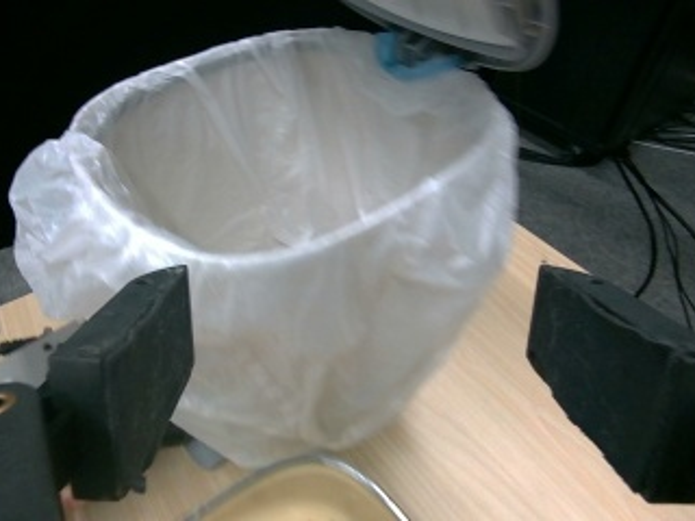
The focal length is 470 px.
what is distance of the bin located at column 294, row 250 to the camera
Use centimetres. 17.4
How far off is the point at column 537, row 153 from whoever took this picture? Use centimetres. 169.1
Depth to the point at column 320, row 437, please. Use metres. 0.271
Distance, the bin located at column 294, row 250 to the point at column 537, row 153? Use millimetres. 1705
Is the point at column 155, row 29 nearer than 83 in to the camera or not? Yep.
